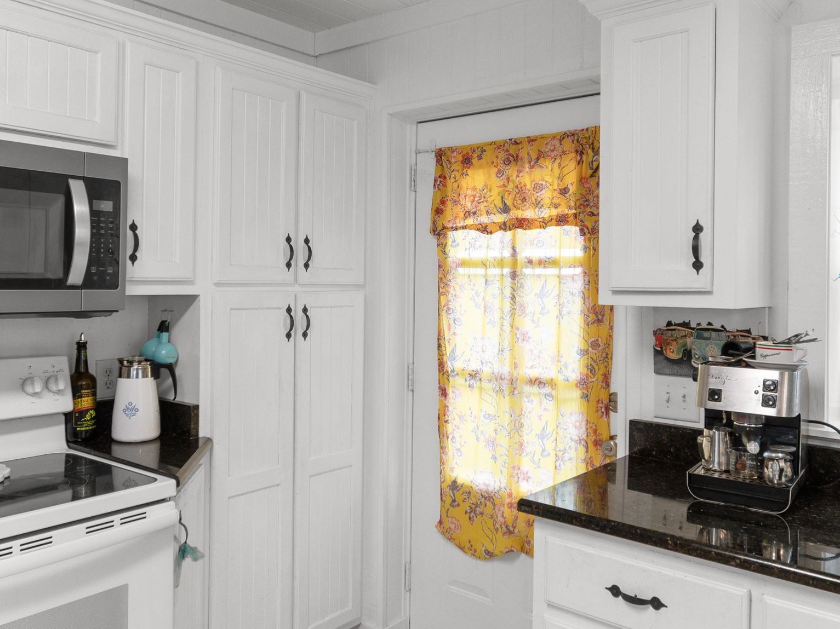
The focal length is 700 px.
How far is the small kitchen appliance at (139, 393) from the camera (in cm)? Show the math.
Opposite edges: (136, 355), (135, 443)
Physical span ≈ 28.7 cm
Span in pixels = √((136 - 135)² + (443 - 355)²) = 88 px
Distance from the camera = focal length × physical span / span in pixels = 700 × 28.7 / 88 = 228.3 cm
